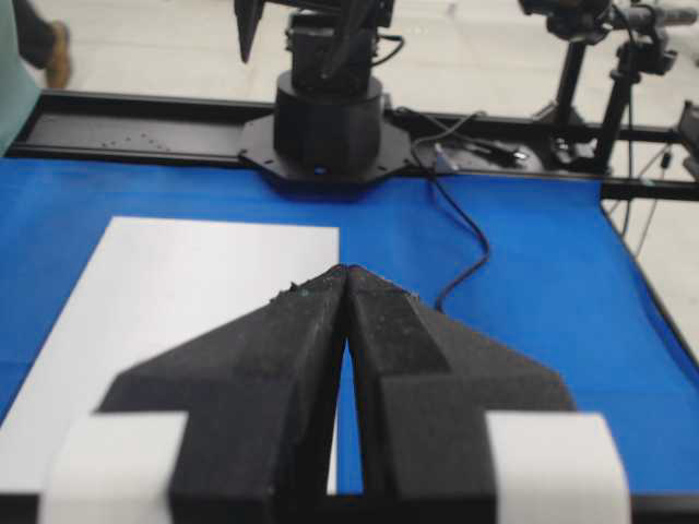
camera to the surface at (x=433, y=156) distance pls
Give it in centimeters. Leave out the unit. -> 84.6
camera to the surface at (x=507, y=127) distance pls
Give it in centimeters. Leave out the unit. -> 93.1
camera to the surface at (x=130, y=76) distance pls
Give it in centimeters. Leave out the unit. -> 289.4
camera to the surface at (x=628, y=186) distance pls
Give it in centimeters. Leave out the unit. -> 83.3
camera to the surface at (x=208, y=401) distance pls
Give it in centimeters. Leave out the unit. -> 6.0
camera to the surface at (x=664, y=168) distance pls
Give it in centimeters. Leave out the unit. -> 91.9
